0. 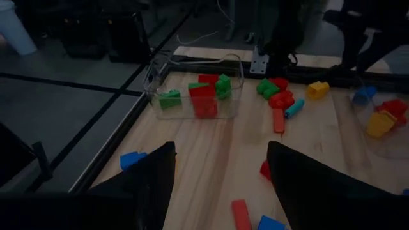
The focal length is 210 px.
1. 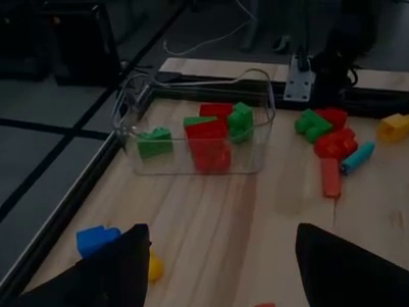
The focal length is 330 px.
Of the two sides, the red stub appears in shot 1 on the right.
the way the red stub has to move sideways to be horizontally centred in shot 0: left.
